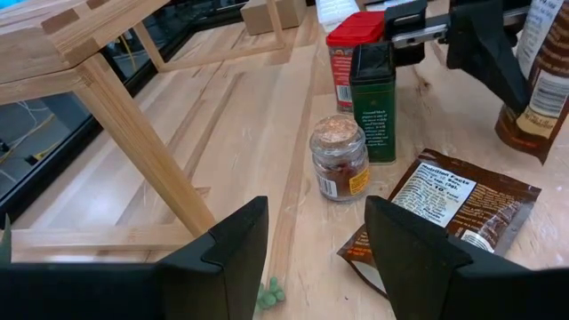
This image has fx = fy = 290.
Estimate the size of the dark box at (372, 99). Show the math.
True size ≈ 9.5 cm
Edges: (371, 43), (374, 162)
Size in the image = √((374 − 371)² + (162 − 43)²) = 119 px
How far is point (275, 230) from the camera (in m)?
0.220
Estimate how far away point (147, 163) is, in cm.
16.0
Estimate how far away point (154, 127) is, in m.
0.394
